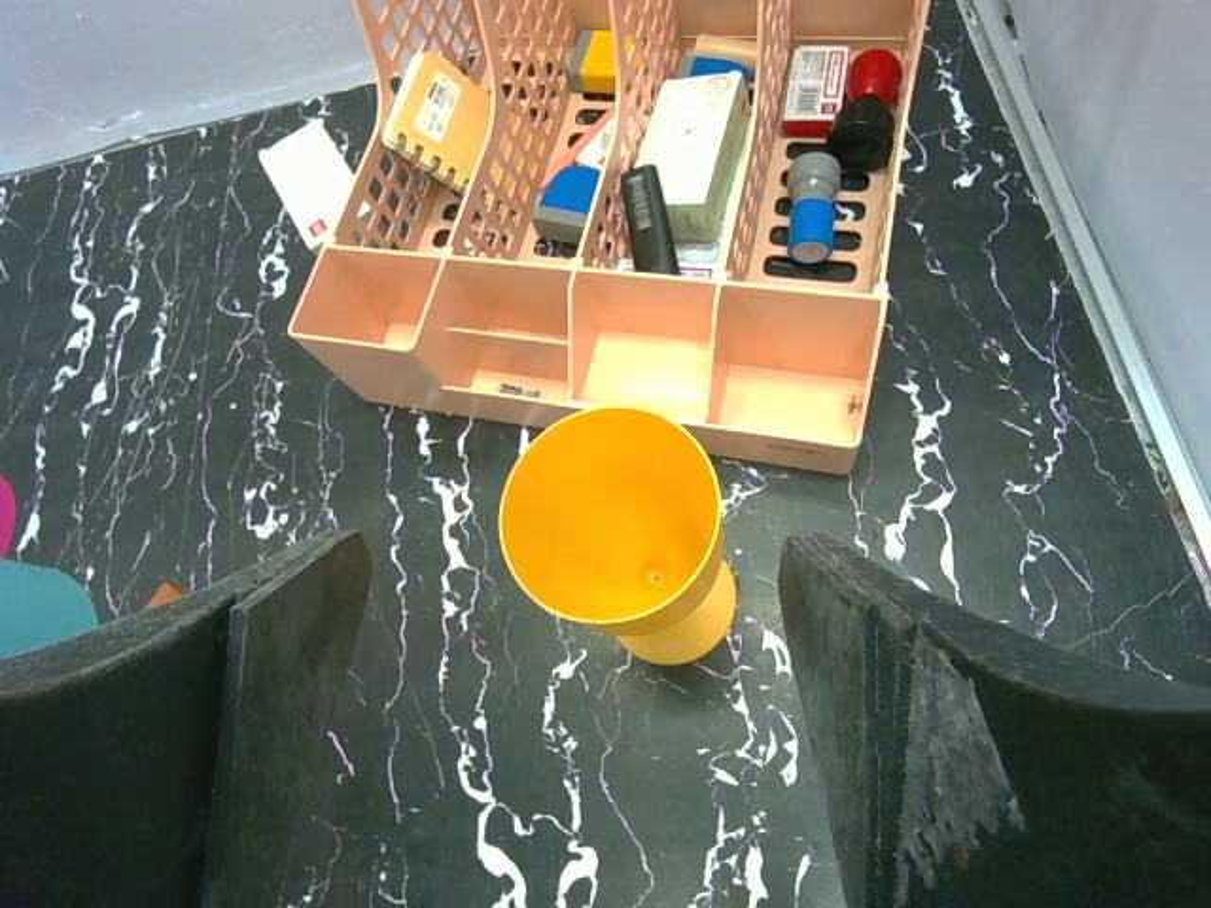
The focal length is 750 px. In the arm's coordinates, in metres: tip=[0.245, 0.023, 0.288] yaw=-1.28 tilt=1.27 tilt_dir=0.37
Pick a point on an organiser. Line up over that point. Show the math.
Organiser: pixel (439, 303)
Where the gripper would land: (698, 680)
Error right in the image ≈ -0.128 m
Error up in the image ≈ 0.202 m
Image right, in the arm's axes = (cos(yaw), sin(yaw)) = (cos(-1.28), sin(-1.28)) = (0.287, -0.958)
Image up, in the arm's axes = (-sin(yaw), cos(yaw)) = (0.958, 0.287)
Move = error right × image right + error up × image up = -0.128 × (0.287, -0.958) + 0.202 × (0.958, 0.287) = (0.157, 0.181) m
Goal = tip + move = (0.245, 0.023) + (0.157, 0.181) = (0.402, 0.204) m
Distance to move = √(0.157² + 0.181²) = 0.240 m
Lined up before the move (within 0.02 m)? 0.240 ≥ 0.02, so no
